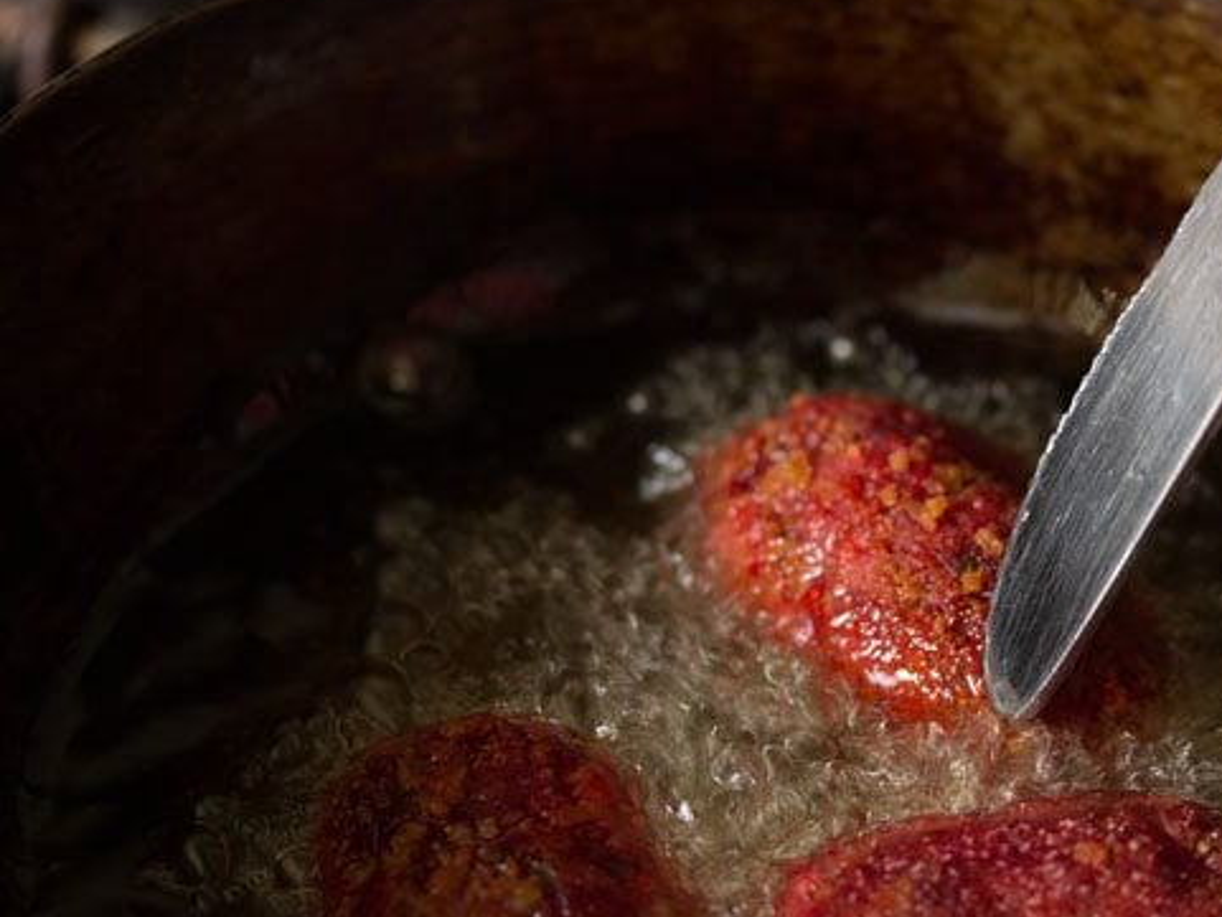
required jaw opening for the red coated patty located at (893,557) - 0.039 m.
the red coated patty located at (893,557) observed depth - 0.410 m.
